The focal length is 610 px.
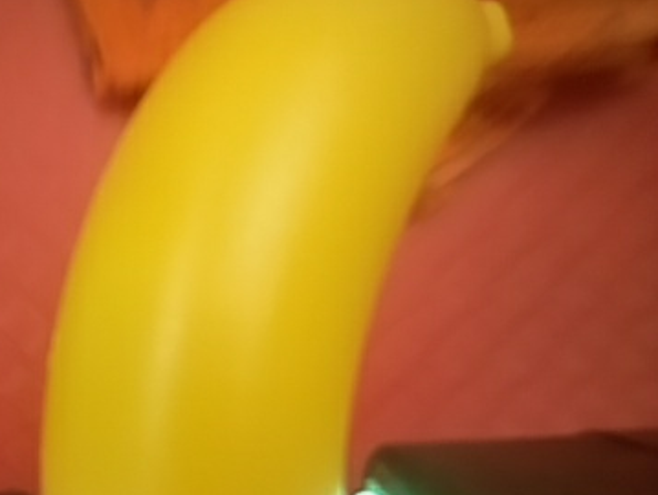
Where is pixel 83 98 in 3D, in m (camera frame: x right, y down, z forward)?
(-0.038, -0.024, 0.093)

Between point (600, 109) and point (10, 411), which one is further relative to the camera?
point (600, 109)

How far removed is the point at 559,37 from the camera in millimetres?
92

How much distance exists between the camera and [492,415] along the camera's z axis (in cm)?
10.3

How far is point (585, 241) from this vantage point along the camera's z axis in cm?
11.1

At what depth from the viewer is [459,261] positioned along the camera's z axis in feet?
0.344

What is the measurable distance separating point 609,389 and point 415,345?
3.5cm

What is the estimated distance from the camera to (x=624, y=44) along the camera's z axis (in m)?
0.096

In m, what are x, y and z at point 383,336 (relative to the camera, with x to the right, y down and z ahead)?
(0.009, 0.014, 0.101)

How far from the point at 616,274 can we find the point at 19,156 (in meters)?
0.101

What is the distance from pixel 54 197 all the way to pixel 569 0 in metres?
0.079

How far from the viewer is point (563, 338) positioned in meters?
0.108

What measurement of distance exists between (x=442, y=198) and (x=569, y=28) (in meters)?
0.030

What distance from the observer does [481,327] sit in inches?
4.12

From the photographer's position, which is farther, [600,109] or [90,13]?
[600,109]

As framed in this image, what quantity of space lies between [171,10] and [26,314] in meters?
0.050

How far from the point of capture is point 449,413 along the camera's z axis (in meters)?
0.102

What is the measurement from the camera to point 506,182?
0.108 m

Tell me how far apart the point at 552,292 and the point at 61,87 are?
0.087 metres

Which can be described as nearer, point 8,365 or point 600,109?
point 8,365

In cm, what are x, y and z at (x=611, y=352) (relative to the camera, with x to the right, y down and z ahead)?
(4.8, 1.8, 11.0)
